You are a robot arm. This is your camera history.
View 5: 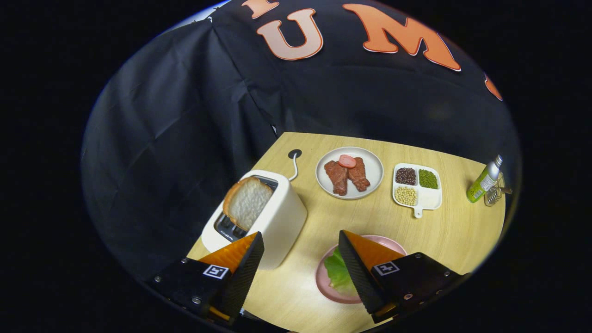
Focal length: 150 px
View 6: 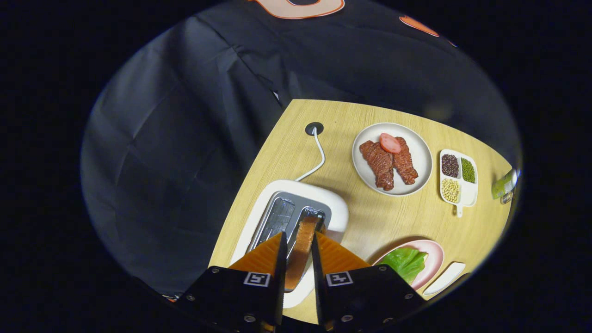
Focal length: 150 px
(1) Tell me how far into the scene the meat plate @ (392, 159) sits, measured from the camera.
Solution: 29.4cm, roughly.
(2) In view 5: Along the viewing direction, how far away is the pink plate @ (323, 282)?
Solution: The pink plate @ (323, 282) sits about 23.8cm away.
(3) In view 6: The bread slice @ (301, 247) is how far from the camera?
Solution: Around 12.3cm.
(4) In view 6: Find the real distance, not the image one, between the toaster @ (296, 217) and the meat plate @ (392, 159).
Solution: approx 25.8cm
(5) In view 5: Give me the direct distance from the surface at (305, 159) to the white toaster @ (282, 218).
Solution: Best guess: 33.3cm.
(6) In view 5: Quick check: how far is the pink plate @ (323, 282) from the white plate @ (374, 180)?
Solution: That's roughly 33.5cm.
